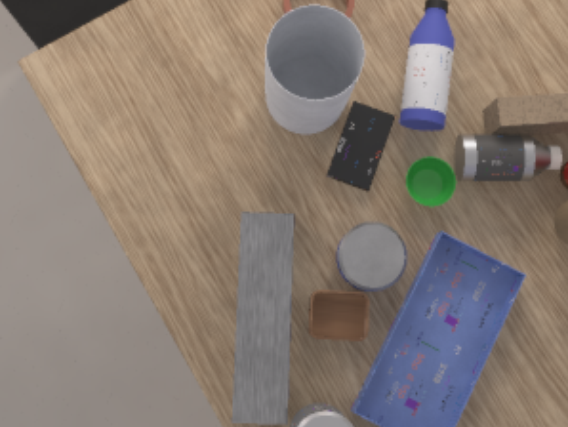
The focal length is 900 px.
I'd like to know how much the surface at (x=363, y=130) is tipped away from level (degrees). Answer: 0 degrees
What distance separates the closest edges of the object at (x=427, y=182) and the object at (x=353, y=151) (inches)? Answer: 1.5in
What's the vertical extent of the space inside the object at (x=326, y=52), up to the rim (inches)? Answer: 7.2in
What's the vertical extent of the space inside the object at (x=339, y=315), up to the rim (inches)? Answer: 0.8in
